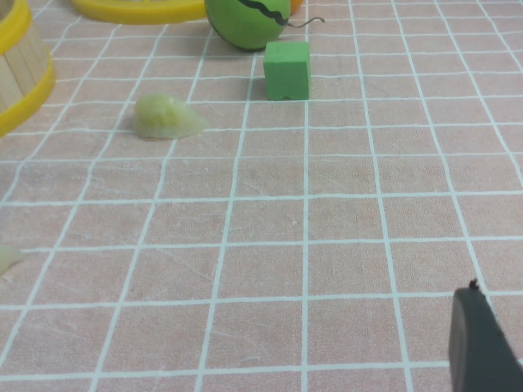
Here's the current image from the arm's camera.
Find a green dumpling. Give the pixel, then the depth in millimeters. <165, 117>, 371 mm
